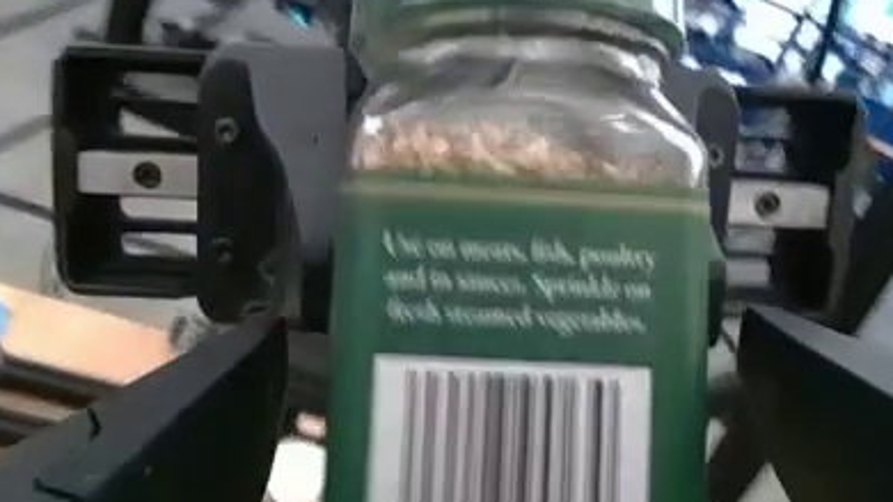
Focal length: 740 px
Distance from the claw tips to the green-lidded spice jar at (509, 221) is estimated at 3.3 cm.
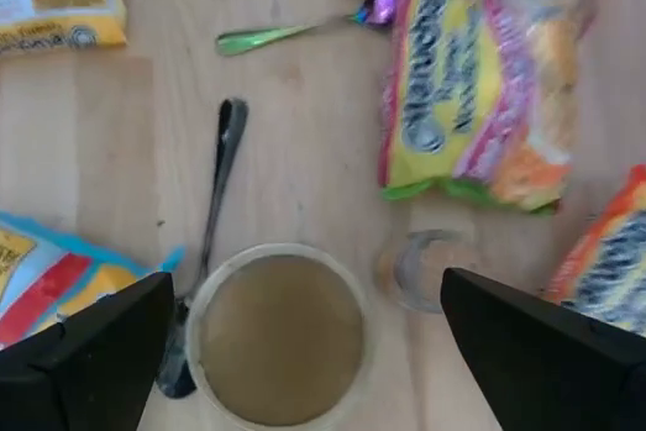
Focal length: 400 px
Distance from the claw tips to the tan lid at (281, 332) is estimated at 2.3 cm.
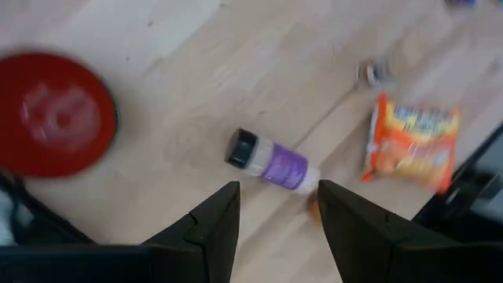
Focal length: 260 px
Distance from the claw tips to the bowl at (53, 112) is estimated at 24.4 cm.
